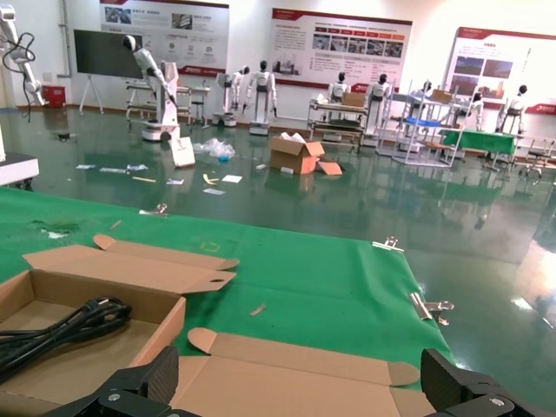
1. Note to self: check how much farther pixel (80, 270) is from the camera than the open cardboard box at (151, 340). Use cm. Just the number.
13.0
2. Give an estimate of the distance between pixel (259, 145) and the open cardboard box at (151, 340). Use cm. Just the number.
587.2
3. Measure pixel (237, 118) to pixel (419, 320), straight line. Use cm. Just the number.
684.9
